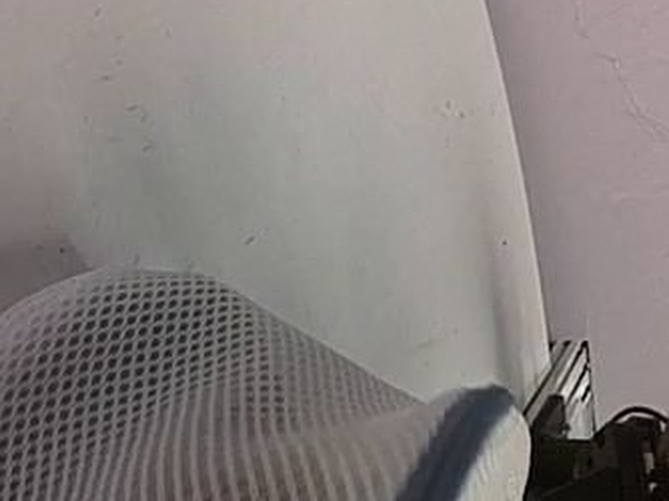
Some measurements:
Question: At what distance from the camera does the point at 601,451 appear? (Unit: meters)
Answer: 0.271

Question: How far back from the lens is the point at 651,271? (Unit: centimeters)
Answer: 68.1

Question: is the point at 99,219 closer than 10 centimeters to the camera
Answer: No

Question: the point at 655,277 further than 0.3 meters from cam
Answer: Yes

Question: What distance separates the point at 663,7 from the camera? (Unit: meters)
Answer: 0.598

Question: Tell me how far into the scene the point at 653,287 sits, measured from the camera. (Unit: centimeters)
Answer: 68.4

